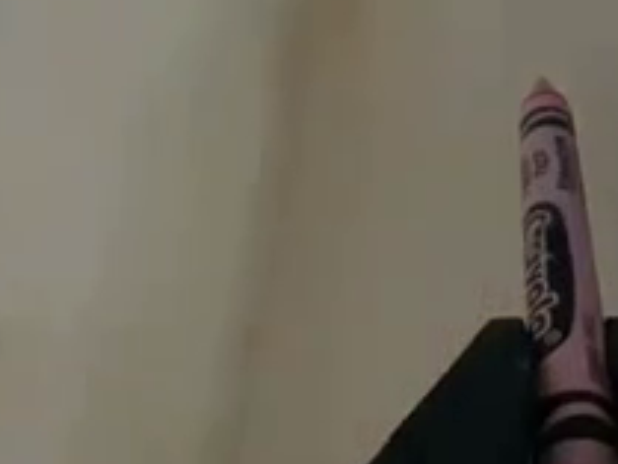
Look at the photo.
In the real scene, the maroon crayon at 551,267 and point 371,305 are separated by 12.9 centimetres, point to point.
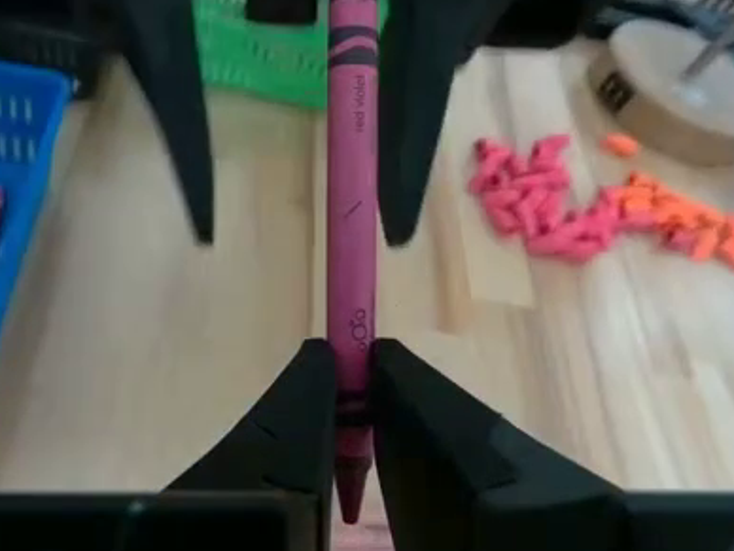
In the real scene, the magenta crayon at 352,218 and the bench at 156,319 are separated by 21.5 centimetres, point to point.
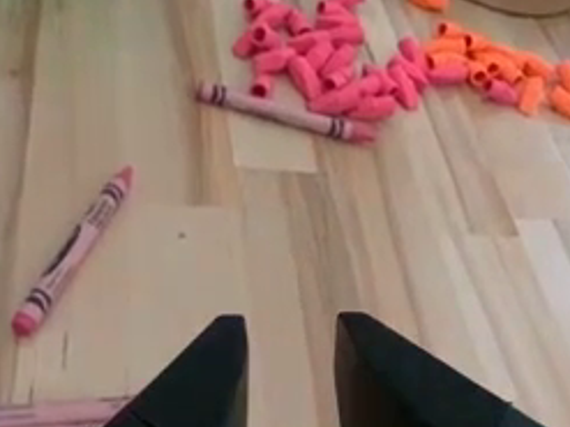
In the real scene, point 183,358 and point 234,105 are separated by 29.0 centimetres, point to point.
